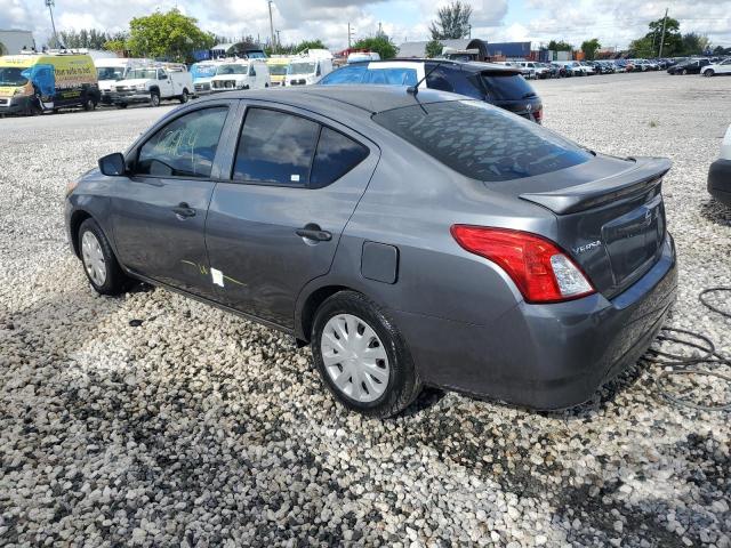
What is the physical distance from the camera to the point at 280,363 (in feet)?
12.2

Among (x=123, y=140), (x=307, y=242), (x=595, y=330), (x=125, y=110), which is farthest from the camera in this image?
(x=125, y=110)

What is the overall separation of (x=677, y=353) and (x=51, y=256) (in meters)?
5.58

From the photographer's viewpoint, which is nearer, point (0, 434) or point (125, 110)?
point (0, 434)

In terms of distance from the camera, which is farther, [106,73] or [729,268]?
[106,73]

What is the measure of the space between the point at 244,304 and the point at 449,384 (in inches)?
55.2

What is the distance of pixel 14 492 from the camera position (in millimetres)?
2646

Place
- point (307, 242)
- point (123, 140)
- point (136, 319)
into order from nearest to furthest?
point (307, 242), point (136, 319), point (123, 140)

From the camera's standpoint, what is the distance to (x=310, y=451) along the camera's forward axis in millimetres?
2910

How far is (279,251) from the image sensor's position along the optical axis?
313 cm

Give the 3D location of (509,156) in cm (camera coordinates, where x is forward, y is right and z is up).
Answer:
(298, 72, 58)

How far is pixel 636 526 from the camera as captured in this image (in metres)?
2.38

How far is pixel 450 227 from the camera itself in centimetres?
253

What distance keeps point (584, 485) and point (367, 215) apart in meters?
1.54

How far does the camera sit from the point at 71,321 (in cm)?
442

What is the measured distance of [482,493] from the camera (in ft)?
8.50

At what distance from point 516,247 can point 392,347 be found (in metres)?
0.77

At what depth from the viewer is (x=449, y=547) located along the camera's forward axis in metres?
2.32

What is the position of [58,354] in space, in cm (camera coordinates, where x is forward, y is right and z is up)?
(390, -200, -52)

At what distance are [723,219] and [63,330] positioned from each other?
21.2 ft

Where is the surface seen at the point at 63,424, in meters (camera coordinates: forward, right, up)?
(3.13, -1.58, -0.78)

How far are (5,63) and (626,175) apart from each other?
28218 millimetres

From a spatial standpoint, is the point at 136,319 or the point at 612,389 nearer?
the point at 612,389
